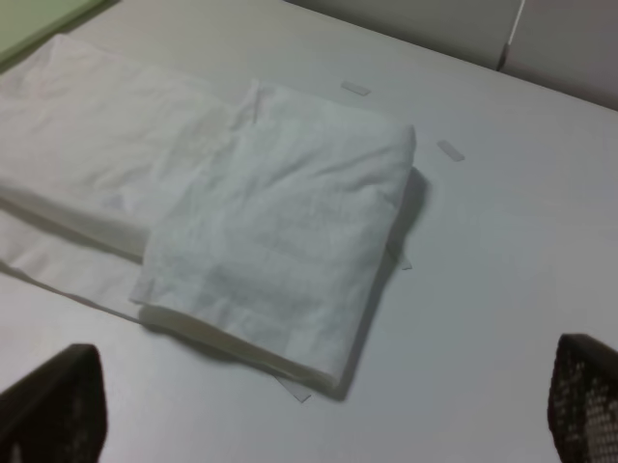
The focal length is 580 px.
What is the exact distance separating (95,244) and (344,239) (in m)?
0.172

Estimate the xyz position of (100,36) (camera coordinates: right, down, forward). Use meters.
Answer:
(-0.215, -0.208, 0.613)

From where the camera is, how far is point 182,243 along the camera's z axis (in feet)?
1.246

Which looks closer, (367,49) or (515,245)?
(515,245)

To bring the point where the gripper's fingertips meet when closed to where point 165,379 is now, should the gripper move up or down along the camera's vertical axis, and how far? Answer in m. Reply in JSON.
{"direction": "down", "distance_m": 0.058}

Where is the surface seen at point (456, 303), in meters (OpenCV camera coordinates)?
(0.108, 0.049, 0.421)

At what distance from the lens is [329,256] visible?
14.74 inches

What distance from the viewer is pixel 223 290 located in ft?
1.181

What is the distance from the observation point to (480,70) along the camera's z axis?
0.628m

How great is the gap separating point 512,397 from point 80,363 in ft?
1.069

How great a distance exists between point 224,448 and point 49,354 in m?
0.124

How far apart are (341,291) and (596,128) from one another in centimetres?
36.2

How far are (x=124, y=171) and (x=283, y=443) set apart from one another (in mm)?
229

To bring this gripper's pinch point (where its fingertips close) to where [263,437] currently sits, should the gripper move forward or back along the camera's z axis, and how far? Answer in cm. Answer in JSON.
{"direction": "forward", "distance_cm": 22.1}

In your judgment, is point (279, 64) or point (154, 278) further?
point (279, 64)

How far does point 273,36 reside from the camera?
0.638 metres

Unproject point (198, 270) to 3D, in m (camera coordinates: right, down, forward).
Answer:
(-0.068, 0.022, 0.367)

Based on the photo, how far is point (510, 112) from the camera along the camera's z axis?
58.3cm

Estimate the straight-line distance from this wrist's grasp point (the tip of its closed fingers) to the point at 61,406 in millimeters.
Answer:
50

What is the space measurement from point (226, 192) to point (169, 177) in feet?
0.181

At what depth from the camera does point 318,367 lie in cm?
34.6

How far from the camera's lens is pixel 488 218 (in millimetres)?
483

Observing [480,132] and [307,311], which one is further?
[480,132]

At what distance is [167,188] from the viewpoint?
428mm

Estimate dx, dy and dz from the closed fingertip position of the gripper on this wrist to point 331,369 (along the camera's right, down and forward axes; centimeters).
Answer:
(1.0, 4.9, 22.7)
